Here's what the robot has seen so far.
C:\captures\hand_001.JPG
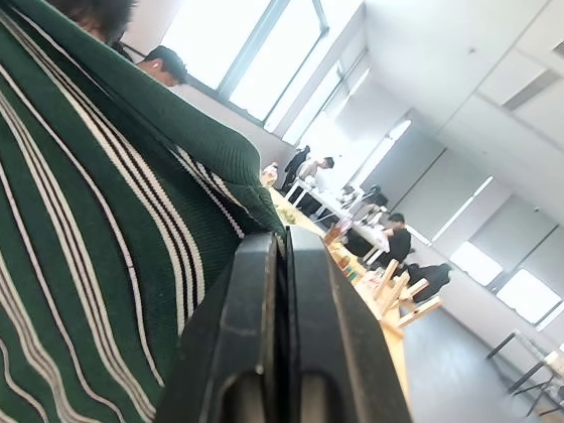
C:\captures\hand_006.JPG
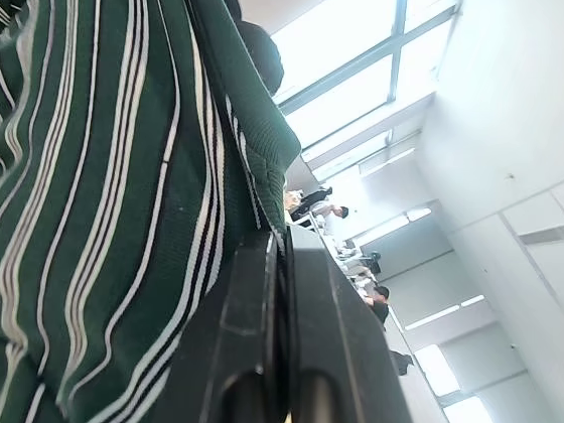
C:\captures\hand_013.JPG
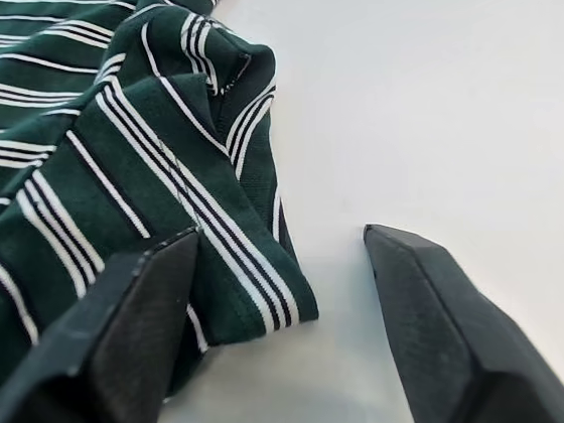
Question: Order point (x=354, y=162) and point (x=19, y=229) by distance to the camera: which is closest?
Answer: Point (x=19, y=229).

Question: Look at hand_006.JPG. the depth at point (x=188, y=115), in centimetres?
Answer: Approximately 10.8cm.

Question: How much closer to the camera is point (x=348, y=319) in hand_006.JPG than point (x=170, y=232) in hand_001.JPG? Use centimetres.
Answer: 4.2cm.

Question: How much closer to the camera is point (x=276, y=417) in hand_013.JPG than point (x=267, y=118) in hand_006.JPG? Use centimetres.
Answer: 2.4cm.

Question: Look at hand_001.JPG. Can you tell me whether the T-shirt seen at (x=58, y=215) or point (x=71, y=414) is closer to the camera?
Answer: The T-shirt seen at (x=58, y=215).

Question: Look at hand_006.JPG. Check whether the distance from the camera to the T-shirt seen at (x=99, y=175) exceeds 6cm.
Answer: Yep.

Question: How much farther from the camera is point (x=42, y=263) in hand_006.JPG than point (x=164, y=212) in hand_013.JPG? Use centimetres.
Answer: 2.7cm.

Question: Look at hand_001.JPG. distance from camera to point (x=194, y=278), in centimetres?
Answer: Approximately 10.4cm.

